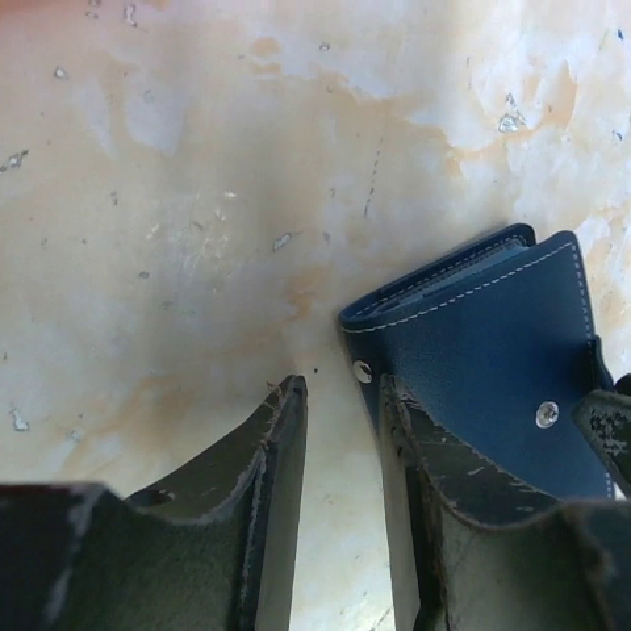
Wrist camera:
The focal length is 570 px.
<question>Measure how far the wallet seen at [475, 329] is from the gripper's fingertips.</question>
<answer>44 mm</answer>
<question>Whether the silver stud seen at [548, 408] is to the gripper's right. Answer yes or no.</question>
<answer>Yes</answer>
